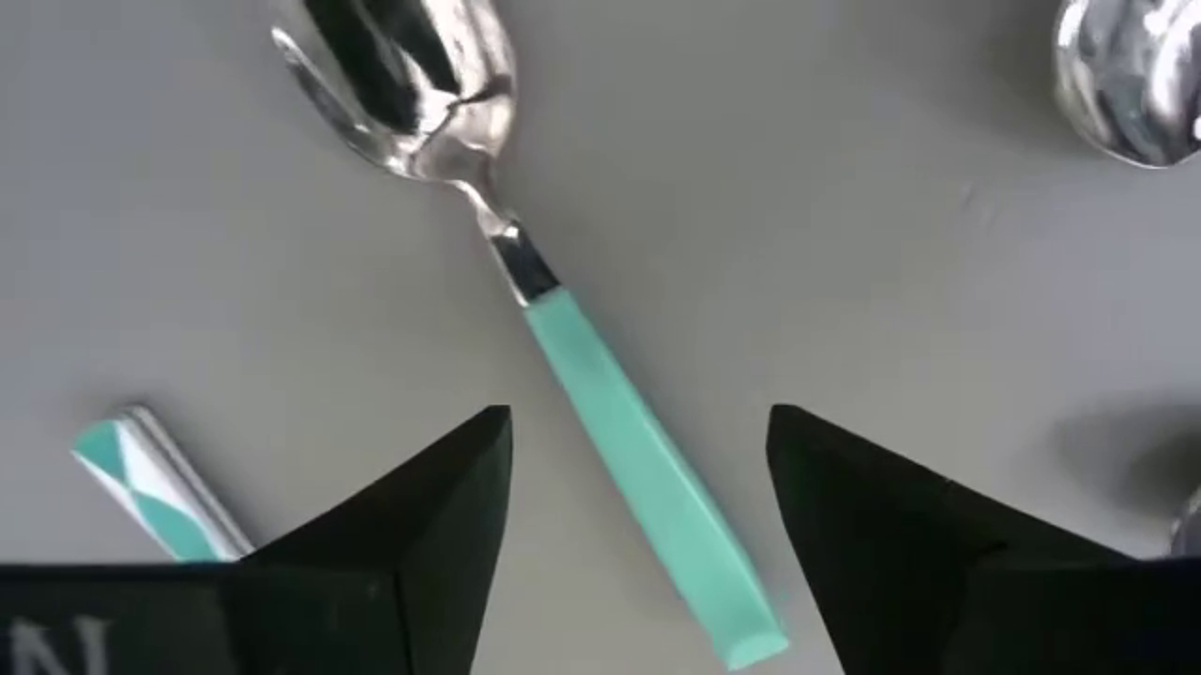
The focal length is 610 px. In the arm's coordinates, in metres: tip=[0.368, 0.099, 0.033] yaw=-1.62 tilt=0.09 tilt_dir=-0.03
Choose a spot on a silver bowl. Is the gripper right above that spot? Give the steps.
Silver bowl: at (1126, 85)
Going straight down, the gripper lands at: (643, 374)
Error right in the image ≈ 0.080 m
Error up in the image ≈ 0.061 m
Image right, in the arm's axes = (cos(yaw), sin(yaw)) = (cos(-1.62), sin(-1.62)) = (-0.049, -0.999)
Image up, in the arm's axes = (-sin(yaw), cos(yaw)) = (0.999, -0.049)
Move = error right × image right + error up × image up = 0.080 × (-0.049, -0.999) + 0.061 × (0.999, -0.049) = (0.057, -0.083) m
Goal = tip + move = (0.368, 0.099) + (0.057, -0.083) = (0.425, 0.016) m
Distance to move = √(0.057² + (-0.083)²) = 0.101 m
Lined up (within 0.02 m)? 0.101 ≥ 0.02, so no
